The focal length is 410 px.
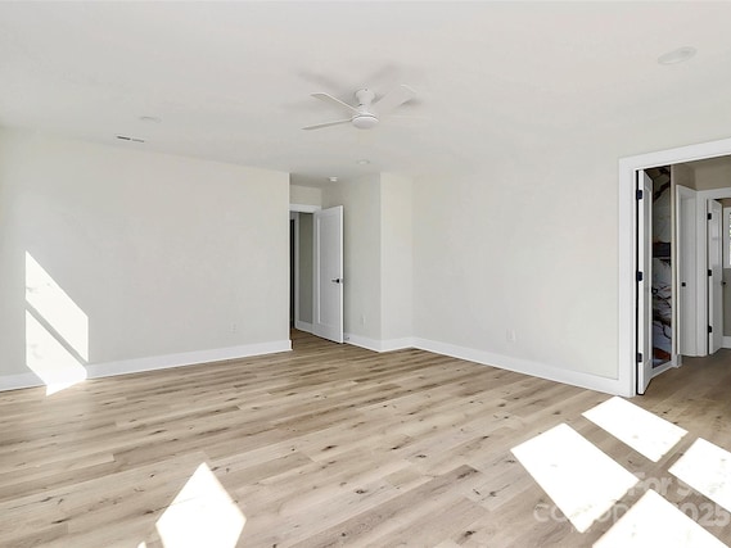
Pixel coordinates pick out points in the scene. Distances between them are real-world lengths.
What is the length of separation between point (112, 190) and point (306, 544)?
14.1 feet

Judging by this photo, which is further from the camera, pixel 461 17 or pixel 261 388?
pixel 261 388

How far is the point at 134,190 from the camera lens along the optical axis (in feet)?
15.2

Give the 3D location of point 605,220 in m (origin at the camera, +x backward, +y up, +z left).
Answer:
(-4.16, 0.54, -2.37)

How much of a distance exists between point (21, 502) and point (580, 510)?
2921 millimetres

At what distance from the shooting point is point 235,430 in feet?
10.0

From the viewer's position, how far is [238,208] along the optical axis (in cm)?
538

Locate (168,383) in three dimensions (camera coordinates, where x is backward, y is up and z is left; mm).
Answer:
(-4227, -1150, 2076)

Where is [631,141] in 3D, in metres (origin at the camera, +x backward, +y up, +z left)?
(-3.98, 1.25, -2.51)

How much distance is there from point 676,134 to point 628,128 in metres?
0.39

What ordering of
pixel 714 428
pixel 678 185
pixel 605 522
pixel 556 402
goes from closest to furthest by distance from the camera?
pixel 605 522
pixel 714 428
pixel 556 402
pixel 678 185

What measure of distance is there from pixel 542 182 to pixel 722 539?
355 cm

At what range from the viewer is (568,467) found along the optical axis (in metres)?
2.57

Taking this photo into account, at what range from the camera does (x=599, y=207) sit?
13.8ft

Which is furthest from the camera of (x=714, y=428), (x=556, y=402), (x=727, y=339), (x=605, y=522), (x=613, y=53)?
(x=727, y=339)

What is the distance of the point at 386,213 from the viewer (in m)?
5.95

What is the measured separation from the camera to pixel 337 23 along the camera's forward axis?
7.23ft

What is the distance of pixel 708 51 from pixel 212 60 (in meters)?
3.10

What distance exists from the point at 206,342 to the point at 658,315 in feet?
18.7

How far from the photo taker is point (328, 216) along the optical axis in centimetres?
665

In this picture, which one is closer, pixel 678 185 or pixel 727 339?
pixel 678 185

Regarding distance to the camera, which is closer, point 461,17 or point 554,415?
point 461,17

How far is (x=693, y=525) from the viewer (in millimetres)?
2024
